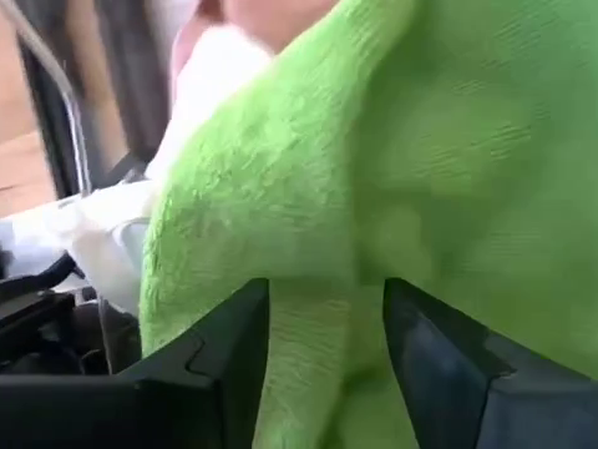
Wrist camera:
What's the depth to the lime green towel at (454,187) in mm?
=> 117mm
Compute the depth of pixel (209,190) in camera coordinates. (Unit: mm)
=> 116mm
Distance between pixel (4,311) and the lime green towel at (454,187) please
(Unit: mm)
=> 148mm
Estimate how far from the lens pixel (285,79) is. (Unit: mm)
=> 110mm
